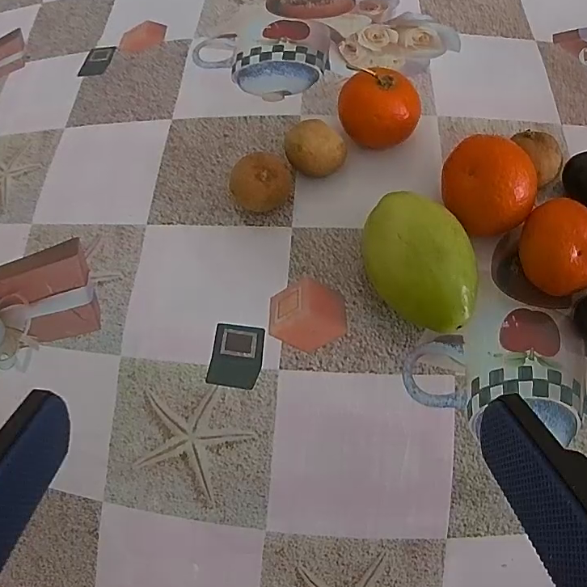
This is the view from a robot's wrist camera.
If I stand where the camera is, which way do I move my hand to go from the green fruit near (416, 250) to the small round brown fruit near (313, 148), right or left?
Left.
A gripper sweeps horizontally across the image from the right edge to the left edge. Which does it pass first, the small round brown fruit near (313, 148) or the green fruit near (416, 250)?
The green fruit.
